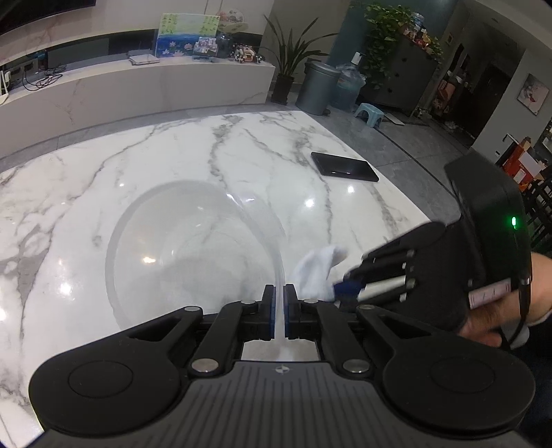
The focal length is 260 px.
Q: distance the surface at [385, 84] and the surface at [296, 393]
A: My estimate is 10.0 feet.
Q: what is distance of the surface at [207, 72] to the camera
A: About 4.4 feet.
Q: Compute the depth of the surface at [176, 75] in camera coordinates.
A: 4.0 feet or so.
Q: how far between the surface at [463, 122] and the surface at [367, 268]
A: ~16.1 feet
Q: How far is the surface at [129, 161] from me, looking through this camera?
A: Maybe 1.4 feet.
Q: Less than 20 feet from the camera: is that where the surface at [463, 122] is?
A: yes
